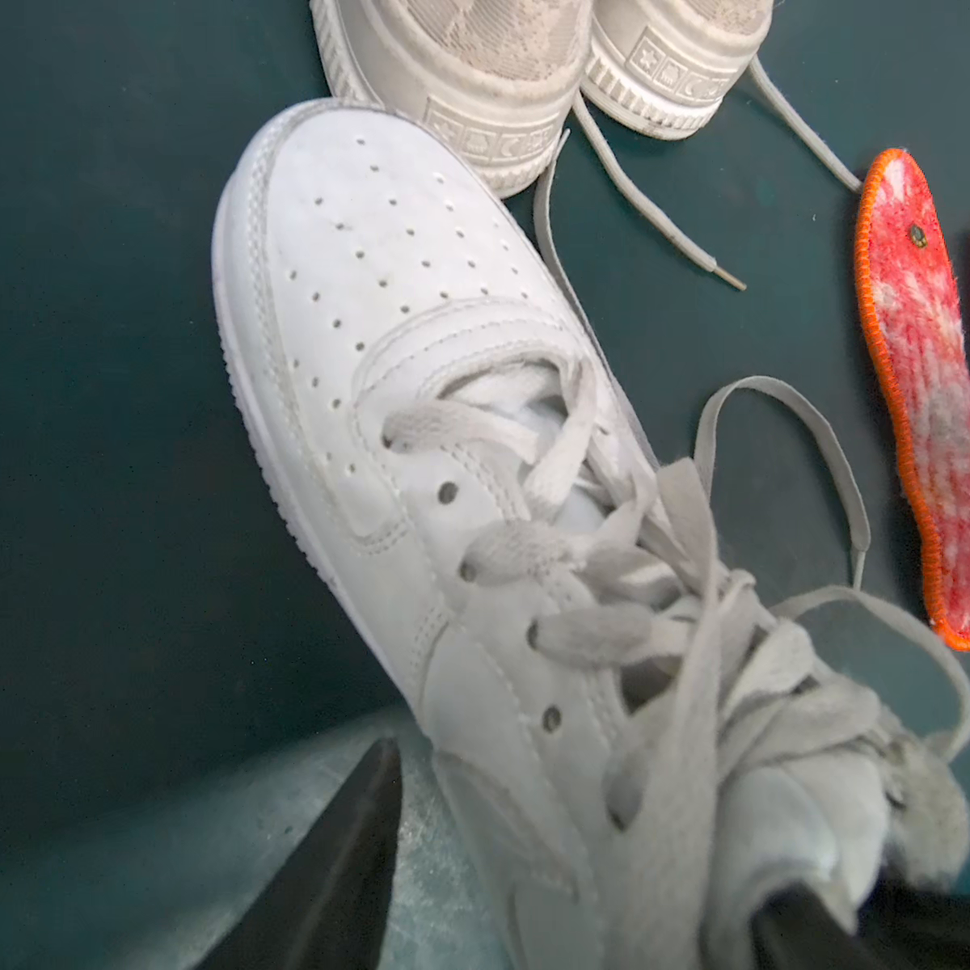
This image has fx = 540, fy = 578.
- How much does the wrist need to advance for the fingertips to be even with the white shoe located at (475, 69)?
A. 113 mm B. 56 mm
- A
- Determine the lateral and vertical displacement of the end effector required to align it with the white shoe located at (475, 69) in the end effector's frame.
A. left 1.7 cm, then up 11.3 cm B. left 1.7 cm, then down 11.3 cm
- A
